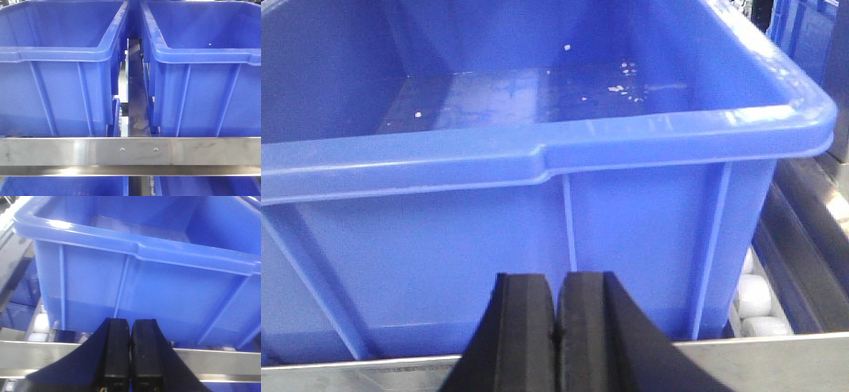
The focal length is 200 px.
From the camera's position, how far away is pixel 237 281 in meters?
0.235

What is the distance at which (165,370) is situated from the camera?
77mm

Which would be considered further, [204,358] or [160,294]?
[204,358]

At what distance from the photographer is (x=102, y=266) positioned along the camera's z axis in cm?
22.1

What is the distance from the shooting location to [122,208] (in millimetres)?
617

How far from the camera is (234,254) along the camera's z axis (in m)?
0.208

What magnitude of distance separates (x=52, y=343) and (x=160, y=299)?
15.9cm

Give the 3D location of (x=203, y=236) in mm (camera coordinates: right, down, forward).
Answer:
(205, -127, 532)

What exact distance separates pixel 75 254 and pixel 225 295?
186mm

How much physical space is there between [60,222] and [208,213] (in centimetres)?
45.5

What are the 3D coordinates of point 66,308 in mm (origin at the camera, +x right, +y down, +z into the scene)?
(-79, 33, 273)

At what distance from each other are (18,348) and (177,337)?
0.758 feet

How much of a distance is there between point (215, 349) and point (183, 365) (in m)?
0.269

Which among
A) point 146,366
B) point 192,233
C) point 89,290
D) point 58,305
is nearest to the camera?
point 146,366

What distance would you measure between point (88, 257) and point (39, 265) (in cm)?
5.8

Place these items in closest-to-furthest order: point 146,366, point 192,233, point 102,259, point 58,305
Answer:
point 146,366
point 102,259
point 58,305
point 192,233

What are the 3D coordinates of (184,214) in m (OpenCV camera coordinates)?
(0.186, -0.220, 0.638)

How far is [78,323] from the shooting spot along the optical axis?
0.963 feet

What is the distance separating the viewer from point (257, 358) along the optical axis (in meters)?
0.322

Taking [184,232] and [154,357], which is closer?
[154,357]

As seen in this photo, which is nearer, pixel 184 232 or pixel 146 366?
pixel 146 366

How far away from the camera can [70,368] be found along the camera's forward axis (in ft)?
0.231

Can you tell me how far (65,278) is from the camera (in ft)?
0.773
